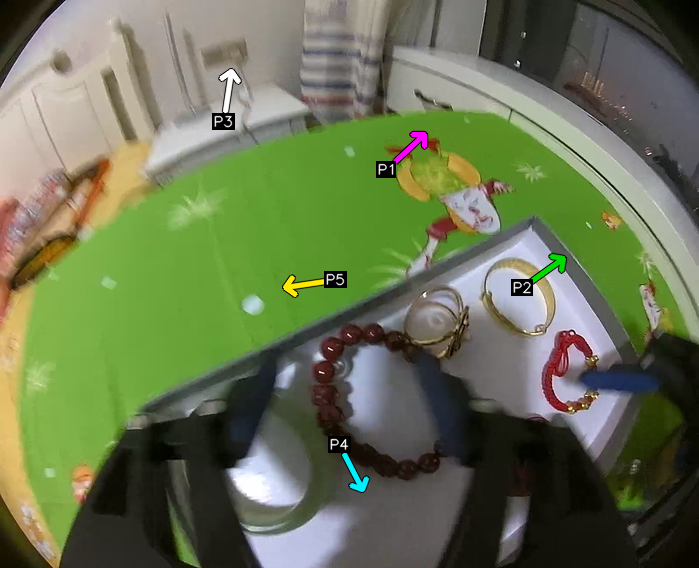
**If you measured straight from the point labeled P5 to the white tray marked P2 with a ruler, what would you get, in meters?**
~0.206 m

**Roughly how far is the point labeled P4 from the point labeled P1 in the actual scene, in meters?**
~0.347 m

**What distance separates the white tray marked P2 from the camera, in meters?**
~0.157 m

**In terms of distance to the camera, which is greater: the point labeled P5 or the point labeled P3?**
The point labeled P3

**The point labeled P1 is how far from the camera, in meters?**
~0.283 m

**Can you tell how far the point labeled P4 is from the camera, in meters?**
~0.108 m

